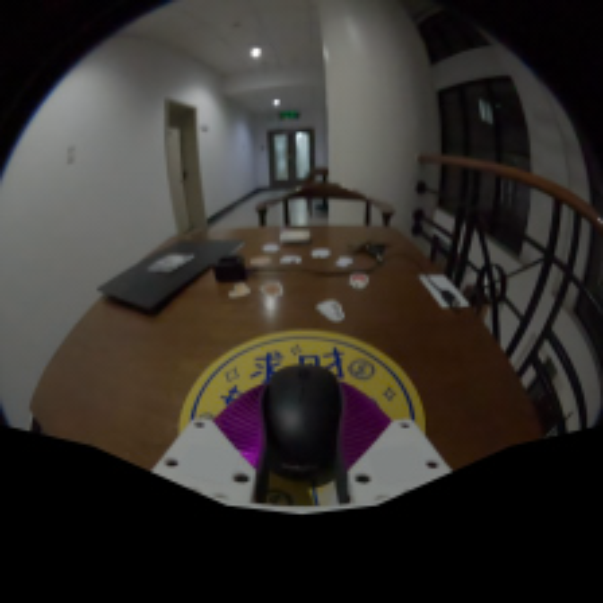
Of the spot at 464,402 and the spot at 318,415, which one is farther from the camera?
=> The spot at 464,402.
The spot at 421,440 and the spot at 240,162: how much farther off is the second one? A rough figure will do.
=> About 4660 mm.
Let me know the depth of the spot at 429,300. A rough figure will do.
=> About 329 mm.
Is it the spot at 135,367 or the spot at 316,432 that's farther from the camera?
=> The spot at 135,367.
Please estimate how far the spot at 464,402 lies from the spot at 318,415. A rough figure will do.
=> About 166 mm.
